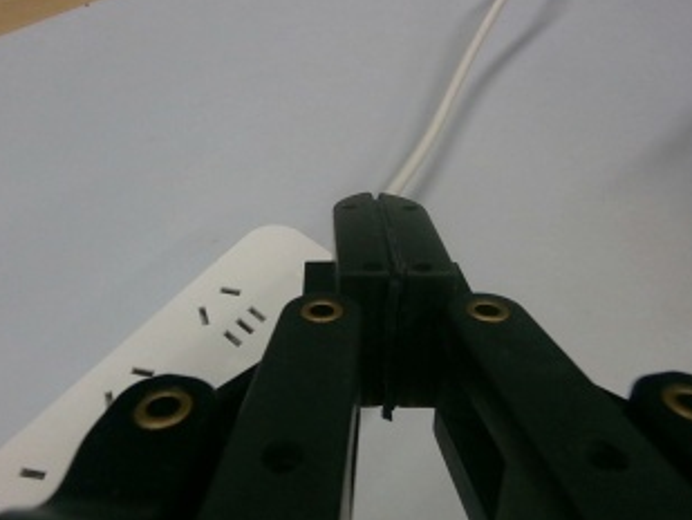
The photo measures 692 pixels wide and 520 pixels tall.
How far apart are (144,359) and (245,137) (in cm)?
15.1

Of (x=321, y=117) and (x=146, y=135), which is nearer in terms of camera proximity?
(x=146, y=135)

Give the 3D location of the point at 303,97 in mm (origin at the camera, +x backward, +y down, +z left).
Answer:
(-300, -101, 27)

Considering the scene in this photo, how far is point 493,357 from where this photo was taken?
6.7 centimetres

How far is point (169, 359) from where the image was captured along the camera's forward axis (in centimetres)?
16.8

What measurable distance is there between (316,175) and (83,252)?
0.122m

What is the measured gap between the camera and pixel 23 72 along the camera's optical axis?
0.291 metres

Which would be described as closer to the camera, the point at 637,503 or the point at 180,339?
the point at 637,503

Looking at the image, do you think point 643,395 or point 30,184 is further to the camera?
point 30,184

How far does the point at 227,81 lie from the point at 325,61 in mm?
68

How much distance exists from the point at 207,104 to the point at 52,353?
16.5 cm

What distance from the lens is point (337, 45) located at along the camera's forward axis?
13.14 inches

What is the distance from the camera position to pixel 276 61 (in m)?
0.318

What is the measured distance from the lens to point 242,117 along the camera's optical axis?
11.23 inches

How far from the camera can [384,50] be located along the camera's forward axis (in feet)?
1.099

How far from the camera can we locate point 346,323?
0.073 m

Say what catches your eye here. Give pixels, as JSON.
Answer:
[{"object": "cable", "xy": [449, 99]}]

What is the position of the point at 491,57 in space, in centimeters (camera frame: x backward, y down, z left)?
(-34.3, -14.4, -10.3)
